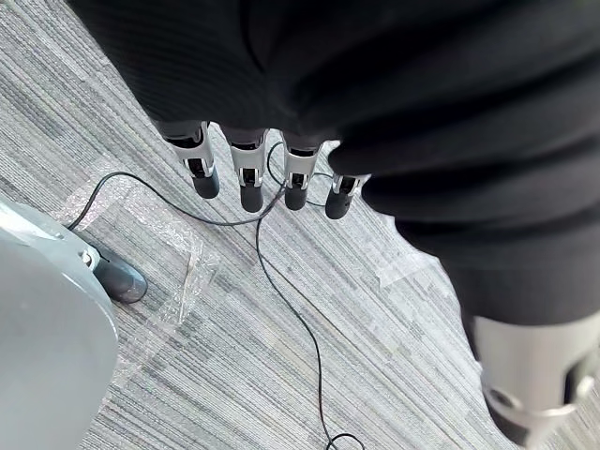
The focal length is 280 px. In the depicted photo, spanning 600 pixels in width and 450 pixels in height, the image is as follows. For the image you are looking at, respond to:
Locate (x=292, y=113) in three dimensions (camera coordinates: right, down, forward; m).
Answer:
(-0.003, -0.030, 0.071)

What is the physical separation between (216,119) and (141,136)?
0.580 m

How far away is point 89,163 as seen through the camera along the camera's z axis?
518 millimetres

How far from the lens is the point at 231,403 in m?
0.619

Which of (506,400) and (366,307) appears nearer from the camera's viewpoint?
(506,400)

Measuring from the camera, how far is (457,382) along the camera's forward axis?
92.5cm

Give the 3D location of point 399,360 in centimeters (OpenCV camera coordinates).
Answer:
(27.4, 36.7, 82.0)

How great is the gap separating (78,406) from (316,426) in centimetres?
65.9

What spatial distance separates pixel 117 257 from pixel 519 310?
0.620 meters

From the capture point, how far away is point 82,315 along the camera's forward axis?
17.7 centimetres

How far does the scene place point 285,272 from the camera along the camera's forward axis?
68.0 centimetres

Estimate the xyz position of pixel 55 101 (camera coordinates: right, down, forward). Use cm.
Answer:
(-44.3, -23.6, 49.7)

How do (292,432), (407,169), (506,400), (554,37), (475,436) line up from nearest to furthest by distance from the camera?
(554,37) → (407,169) → (506,400) → (292,432) → (475,436)

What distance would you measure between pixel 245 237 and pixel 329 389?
1.456 ft

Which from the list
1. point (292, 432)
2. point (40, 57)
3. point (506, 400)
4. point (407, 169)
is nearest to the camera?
point (407, 169)

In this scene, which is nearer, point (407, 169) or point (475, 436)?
point (407, 169)

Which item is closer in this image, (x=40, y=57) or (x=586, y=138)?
(x=586, y=138)

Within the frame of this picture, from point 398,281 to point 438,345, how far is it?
0.873ft

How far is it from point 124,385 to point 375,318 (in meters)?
0.597

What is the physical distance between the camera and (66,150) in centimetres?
50.3

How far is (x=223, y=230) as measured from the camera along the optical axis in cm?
62.4

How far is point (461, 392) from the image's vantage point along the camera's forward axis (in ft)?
3.070

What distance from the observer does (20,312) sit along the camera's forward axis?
0.156 m
